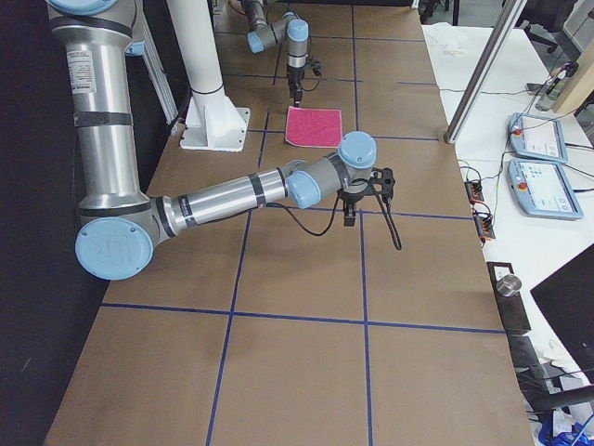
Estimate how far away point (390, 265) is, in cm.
111.6
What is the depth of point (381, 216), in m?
1.219
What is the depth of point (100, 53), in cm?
53.9
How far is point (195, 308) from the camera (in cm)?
102.8
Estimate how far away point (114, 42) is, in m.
0.547
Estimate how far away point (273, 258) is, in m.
1.123
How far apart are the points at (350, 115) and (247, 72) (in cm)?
58.8
